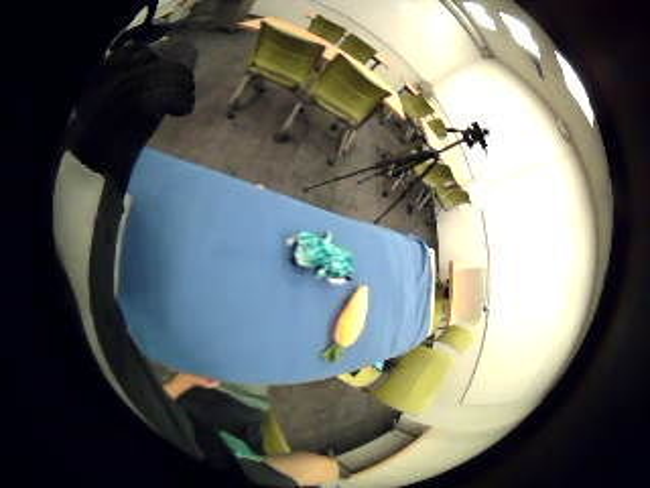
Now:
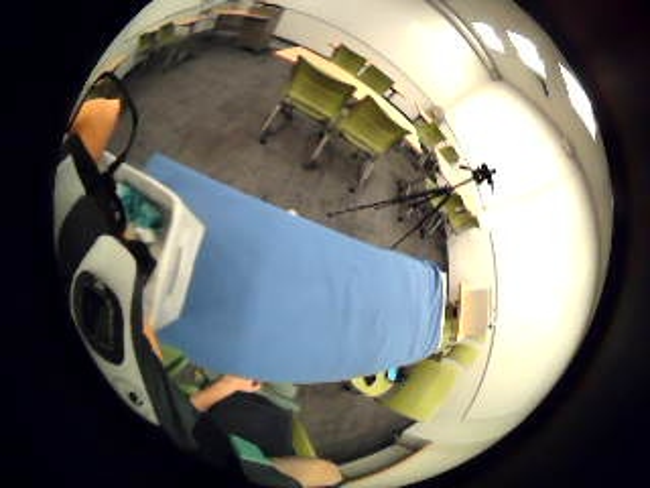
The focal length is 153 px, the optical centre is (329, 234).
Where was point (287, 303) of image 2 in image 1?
[222, 291]
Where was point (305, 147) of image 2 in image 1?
[278, 119]
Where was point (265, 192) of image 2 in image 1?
[232, 168]
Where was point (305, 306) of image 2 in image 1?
[247, 293]
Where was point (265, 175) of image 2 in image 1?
[232, 151]
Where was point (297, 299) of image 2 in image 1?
[235, 285]
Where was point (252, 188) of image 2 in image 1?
[219, 164]
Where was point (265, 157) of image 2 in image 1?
[232, 132]
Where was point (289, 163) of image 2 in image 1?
[259, 137]
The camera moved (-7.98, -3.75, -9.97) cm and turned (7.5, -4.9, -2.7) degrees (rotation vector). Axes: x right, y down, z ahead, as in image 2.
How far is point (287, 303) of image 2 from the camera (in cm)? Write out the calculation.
Same point in image 1: (222, 291)
Lens distortion: too large to triangulate
Depth ~ 32.8 cm
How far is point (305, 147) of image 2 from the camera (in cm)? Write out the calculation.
Same point in image 1: (278, 119)
Lens distortion: too large to triangulate
Depth ~ 151.1 cm
